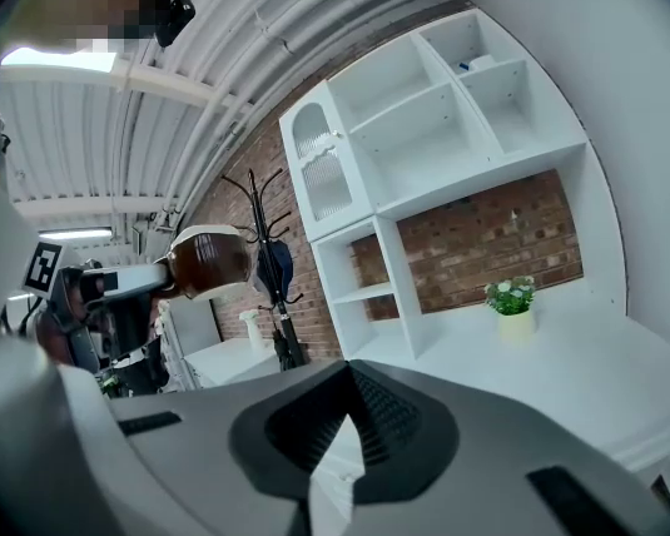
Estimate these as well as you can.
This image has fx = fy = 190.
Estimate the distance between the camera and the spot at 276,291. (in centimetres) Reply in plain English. From the viewpoint of this photo, the spot at 276,291 is 86.0 cm away.
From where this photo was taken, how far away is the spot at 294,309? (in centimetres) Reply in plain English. From the viewpoint of this photo, the spot at 294,309 is 133.8 cm away.
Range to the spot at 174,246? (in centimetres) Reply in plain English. The camera's distance to the spot at 174,246 comes out to 18.5 cm.
